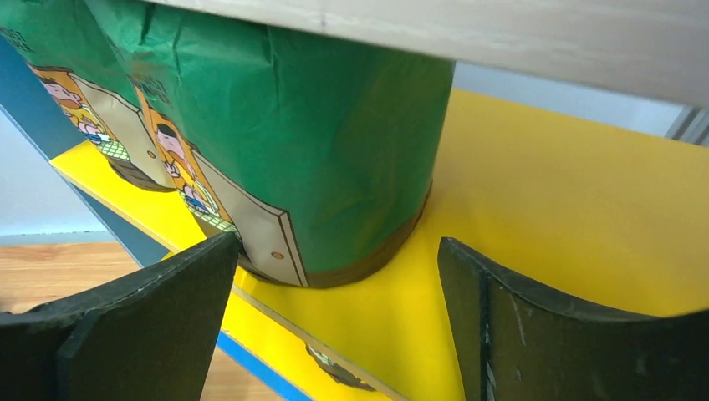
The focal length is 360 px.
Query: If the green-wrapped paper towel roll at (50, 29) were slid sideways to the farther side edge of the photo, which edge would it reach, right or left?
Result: right
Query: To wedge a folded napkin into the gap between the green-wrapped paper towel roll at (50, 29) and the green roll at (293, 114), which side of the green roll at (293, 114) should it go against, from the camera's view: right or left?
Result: left
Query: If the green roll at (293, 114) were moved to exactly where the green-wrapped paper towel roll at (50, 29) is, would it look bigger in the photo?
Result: no
